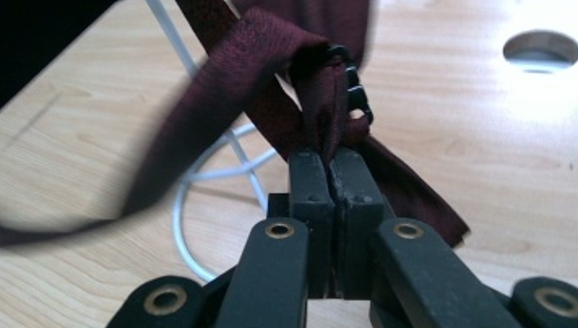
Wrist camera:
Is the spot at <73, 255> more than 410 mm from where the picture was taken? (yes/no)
No.
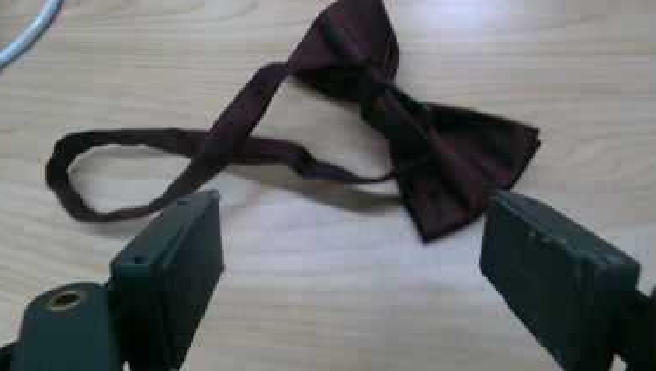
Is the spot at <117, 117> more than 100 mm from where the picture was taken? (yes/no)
Yes.
